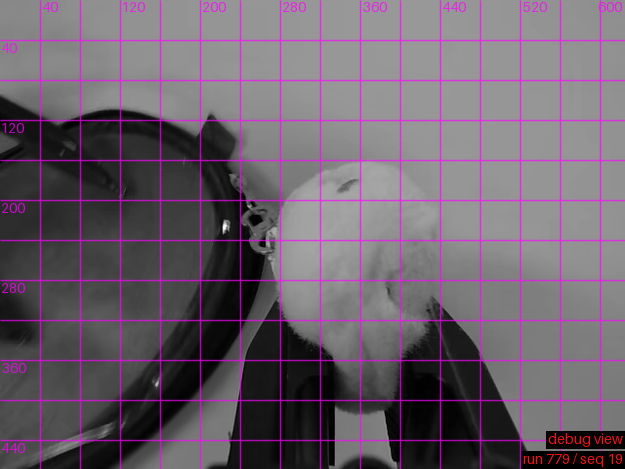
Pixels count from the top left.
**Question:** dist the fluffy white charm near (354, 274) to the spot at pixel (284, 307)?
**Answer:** 15 mm.

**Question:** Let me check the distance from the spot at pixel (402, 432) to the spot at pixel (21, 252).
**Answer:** 202 mm.

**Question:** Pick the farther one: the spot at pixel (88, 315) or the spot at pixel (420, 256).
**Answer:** The spot at pixel (88, 315).

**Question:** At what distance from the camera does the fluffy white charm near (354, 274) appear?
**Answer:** 61 mm.

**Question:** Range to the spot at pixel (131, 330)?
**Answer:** 170 mm.

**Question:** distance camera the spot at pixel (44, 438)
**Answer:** 151 mm.

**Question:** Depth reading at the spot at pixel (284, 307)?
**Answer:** 68 mm.

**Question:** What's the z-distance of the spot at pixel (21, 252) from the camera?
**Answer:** 190 mm.

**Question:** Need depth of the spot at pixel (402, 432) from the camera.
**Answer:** 68 mm.

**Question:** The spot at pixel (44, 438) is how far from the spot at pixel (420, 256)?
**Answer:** 168 mm.

